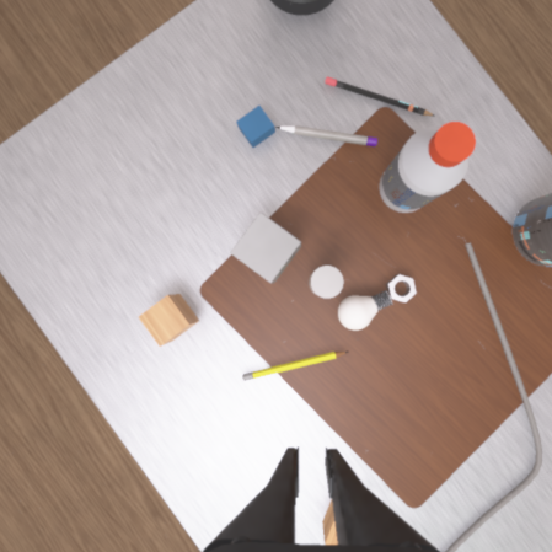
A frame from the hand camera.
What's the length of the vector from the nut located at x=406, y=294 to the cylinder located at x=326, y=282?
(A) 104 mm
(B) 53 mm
A
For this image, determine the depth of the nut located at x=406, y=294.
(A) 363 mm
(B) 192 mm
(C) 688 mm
A
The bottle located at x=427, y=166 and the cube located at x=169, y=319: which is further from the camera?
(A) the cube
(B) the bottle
A
